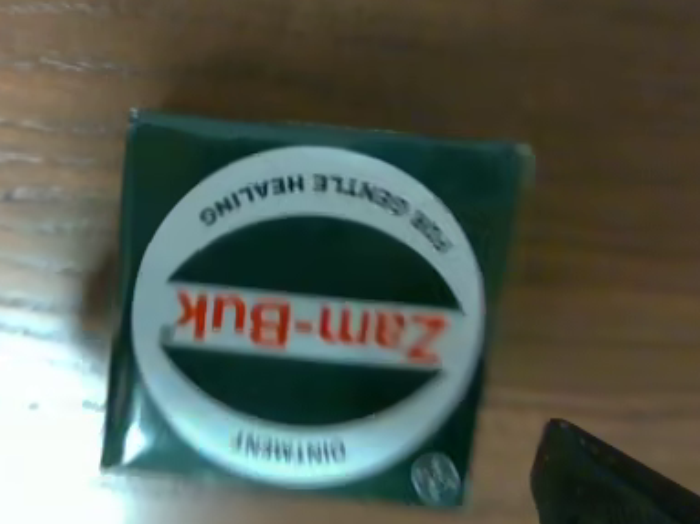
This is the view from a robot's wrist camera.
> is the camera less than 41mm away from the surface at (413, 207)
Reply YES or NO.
NO
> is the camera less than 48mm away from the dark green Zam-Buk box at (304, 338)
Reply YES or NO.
NO
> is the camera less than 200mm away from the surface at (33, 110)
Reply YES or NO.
YES
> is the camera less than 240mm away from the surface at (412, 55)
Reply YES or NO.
YES
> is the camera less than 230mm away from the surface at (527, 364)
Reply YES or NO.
YES
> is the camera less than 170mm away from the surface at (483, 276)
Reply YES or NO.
YES
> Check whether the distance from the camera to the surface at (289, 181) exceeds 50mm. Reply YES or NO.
YES
